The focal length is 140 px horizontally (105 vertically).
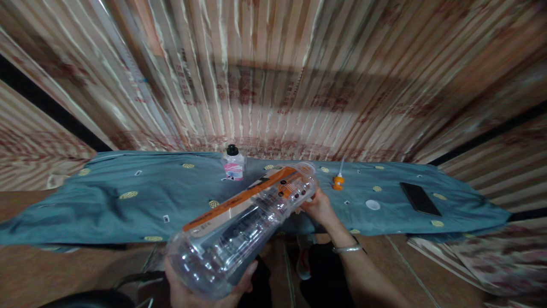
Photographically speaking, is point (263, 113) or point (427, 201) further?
point (263, 113)

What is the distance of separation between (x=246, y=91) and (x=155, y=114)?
0.599 m

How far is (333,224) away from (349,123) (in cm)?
96.6

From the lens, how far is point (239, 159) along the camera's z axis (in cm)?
44.3

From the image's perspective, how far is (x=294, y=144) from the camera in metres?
1.154

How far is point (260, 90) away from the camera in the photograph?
0.790 metres

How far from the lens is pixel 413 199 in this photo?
1.736 ft

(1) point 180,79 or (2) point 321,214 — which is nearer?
(2) point 321,214

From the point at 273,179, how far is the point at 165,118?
1.020 meters

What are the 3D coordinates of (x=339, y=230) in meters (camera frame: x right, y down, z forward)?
(0.145, 0.199, 0.280)

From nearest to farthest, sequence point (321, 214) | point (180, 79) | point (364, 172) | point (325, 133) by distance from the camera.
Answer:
point (321, 214) < point (364, 172) < point (180, 79) < point (325, 133)

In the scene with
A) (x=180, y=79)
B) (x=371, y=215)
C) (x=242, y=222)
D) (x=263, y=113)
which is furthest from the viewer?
(x=263, y=113)

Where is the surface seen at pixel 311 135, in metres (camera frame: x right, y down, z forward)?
(0.334, -0.233, 1.088)

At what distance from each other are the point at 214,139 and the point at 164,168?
0.660 m

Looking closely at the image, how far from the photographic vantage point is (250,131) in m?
1.069

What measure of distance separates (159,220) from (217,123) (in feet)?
2.767

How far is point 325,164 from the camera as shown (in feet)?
2.082

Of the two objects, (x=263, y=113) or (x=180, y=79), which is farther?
(x=263, y=113)

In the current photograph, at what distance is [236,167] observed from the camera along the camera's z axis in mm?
400

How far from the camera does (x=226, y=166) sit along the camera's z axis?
0.402 metres

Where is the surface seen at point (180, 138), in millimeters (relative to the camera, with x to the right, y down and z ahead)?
(-686, -194, 1054)

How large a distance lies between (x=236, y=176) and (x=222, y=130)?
74.3 cm

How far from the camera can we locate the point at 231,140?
112.2 centimetres
